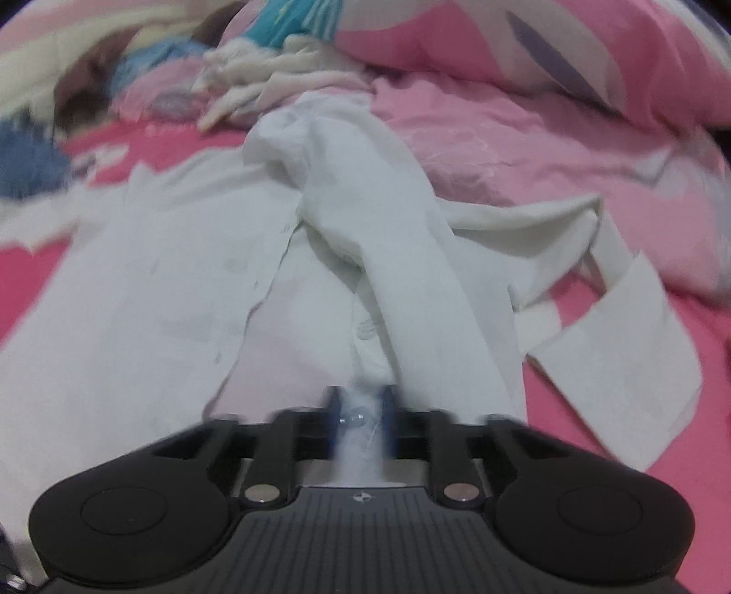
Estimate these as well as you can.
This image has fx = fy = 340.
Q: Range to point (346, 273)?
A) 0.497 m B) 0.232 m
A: B) 0.232 m
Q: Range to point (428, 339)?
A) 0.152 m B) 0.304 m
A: A) 0.152 m
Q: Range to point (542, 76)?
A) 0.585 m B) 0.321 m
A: B) 0.321 m
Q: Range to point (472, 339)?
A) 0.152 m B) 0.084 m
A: A) 0.152 m
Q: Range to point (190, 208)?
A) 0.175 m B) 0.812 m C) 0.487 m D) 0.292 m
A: D) 0.292 m
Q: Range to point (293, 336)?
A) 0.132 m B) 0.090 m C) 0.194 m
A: C) 0.194 m
